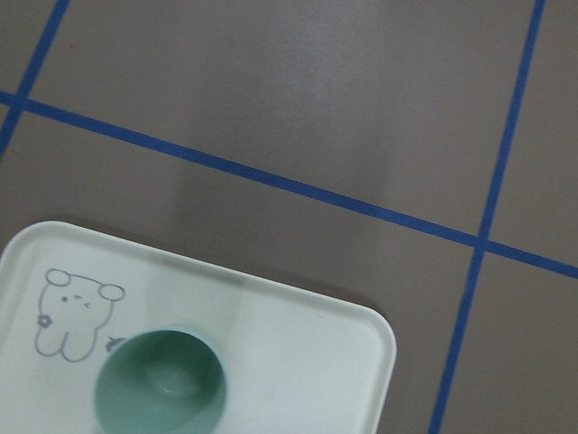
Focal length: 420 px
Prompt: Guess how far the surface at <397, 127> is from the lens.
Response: 0.363 m.

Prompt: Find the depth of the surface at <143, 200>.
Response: 0.331 m.

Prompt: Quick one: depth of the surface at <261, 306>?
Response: 0.331 m.

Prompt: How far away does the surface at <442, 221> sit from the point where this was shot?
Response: 0.360 m.

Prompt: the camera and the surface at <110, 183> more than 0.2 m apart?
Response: Yes.

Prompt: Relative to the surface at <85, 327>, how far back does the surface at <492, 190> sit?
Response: 0.055 m.

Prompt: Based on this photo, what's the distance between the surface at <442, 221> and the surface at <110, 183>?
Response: 0.277 m.

